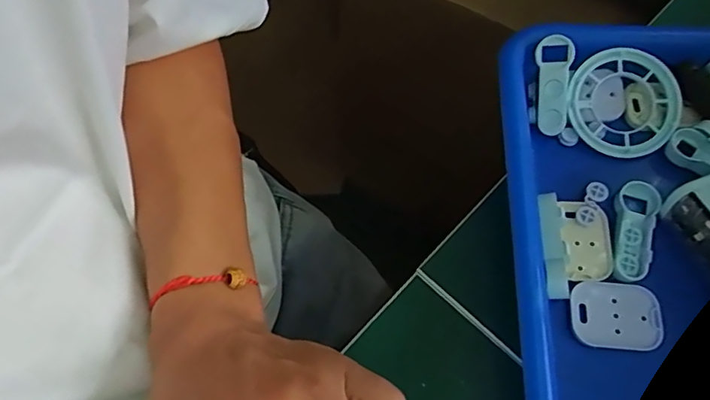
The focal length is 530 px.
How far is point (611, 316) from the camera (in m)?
0.235
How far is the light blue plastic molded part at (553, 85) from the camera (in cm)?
26.8
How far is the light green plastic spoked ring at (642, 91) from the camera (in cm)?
26.8
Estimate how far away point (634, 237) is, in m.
0.246
